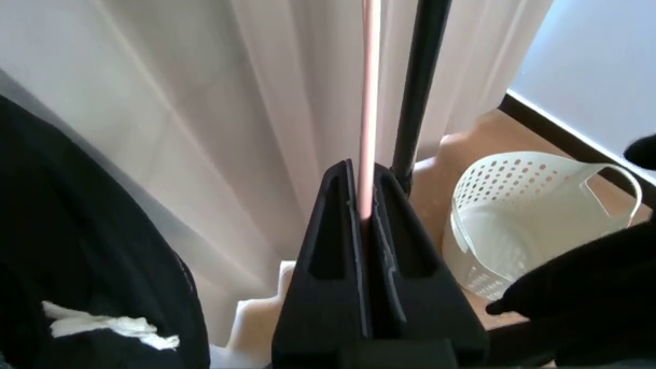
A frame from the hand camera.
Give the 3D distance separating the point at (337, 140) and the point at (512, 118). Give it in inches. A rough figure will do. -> 39
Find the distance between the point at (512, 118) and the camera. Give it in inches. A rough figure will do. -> 58
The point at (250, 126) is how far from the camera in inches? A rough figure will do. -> 23
